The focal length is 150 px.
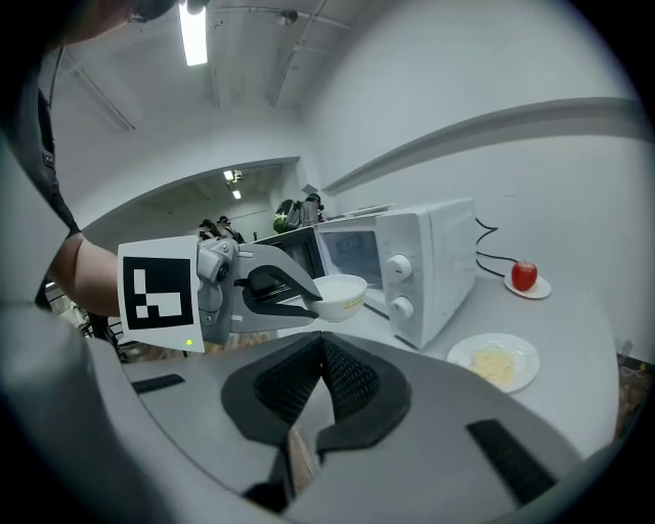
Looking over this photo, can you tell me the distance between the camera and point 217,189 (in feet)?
12.872

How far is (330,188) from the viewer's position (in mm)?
2524

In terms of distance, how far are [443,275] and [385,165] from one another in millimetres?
1643

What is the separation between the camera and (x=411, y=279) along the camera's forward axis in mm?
221

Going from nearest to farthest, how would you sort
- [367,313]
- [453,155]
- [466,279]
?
[466,279]
[367,313]
[453,155]

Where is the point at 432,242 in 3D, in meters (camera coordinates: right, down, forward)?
(0.155, -0.025, 0.195)

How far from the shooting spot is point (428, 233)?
189 mm

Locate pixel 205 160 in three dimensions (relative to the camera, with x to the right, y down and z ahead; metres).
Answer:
(-1.865, -1.551, 1.807)

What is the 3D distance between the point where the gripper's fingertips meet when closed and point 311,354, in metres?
0.018

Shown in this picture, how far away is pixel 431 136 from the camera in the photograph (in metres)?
0.840

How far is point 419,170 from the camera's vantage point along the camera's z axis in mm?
1130

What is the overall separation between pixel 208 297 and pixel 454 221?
0.370 m

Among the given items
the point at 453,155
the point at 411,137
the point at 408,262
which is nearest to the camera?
the point at 408,262

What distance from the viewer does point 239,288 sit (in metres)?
0.144

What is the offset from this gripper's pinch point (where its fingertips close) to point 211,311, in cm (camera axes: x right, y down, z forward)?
(-9.7, -0.5, 1.3)

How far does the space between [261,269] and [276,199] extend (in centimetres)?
480.2

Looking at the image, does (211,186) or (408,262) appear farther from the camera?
(211,186)

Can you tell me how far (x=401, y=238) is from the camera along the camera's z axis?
0.705ft

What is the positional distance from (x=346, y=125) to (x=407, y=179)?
1.013 metres

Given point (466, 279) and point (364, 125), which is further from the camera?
point (364, 125)

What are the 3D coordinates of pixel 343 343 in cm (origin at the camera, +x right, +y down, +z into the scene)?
(1.2, 5.3, 9.0)

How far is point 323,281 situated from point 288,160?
2.969 m

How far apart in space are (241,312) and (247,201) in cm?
522.8

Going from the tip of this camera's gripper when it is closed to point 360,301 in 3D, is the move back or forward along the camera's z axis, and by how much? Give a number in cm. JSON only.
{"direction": "forward", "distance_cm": 8.9}

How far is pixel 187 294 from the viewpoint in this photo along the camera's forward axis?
9.3cm

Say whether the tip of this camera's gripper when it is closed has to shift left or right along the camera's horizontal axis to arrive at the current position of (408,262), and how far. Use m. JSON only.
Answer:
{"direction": "right", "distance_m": 0.133}

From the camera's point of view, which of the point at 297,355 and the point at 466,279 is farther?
the point at 466,279
